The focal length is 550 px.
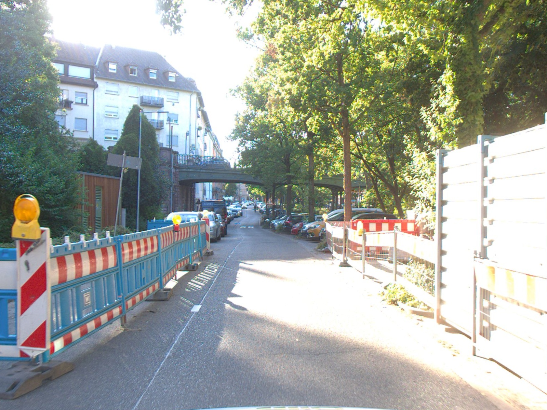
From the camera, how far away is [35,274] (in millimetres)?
4744

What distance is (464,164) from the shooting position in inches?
263

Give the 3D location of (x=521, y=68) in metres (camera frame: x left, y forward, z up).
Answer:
(-9.40, 20.90, 4.94)

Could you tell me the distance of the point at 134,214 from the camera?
3642cm

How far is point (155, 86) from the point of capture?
244 feet

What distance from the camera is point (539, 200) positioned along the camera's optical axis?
4853 mm

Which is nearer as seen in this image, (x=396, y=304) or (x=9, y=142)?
(x=396, y=304)

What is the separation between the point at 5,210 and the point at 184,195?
49.9m

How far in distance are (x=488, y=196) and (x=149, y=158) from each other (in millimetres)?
33326

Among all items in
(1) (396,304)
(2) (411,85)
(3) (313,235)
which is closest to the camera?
(1) (396,304)

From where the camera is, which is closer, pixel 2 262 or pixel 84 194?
pixel 2 262

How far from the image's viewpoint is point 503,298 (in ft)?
17.9

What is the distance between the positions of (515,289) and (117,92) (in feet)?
235

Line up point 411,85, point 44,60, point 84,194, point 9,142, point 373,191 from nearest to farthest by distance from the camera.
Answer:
1. point 44,60
2. point 9,142
3. point 411,85
4. point 84,194
5. point 373,191

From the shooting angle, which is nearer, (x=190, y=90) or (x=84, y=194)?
(x=84, y=194)

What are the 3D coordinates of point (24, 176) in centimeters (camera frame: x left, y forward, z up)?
(761, 1682, 83)

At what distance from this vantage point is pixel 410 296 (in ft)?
28.0

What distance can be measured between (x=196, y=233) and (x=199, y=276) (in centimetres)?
334

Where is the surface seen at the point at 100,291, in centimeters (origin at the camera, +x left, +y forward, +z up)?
(198, 631, -94)

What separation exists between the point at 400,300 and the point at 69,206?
14670 mm

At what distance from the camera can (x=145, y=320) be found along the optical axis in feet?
23.9

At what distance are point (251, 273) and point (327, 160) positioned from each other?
1563 inches

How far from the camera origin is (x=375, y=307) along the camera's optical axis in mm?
8552
